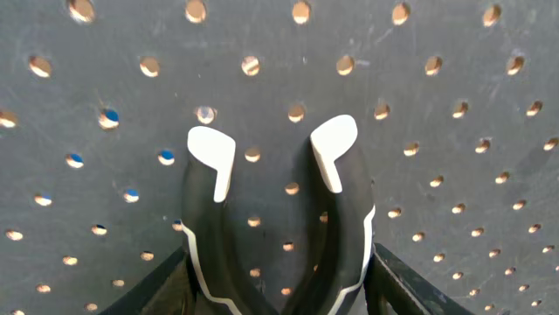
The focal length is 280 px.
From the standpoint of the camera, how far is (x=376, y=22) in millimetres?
73

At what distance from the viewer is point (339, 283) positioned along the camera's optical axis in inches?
3.43

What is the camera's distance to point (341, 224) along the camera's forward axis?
0.083 metres

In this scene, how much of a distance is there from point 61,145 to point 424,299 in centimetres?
10.3

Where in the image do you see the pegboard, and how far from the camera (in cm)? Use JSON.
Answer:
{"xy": [454, 104], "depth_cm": 8.7}

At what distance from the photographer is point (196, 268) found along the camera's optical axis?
0.083 m

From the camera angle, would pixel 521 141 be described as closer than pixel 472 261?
Yes

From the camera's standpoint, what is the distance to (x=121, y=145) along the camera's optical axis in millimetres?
82

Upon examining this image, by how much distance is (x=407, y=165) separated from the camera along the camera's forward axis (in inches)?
3.78

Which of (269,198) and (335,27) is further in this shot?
(269,198)

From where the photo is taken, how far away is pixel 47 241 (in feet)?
0.313

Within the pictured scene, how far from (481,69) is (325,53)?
0.048m

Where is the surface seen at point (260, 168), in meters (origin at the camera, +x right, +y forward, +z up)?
(-0.004, 0.089, -0.003)

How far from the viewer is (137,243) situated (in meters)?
0.097

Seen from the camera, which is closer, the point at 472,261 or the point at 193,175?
the point at 193,175

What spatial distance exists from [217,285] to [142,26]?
7.4 cm

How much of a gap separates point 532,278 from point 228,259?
149mm

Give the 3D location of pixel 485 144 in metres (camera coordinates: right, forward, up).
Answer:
(0.072, 0.096, 0.005)
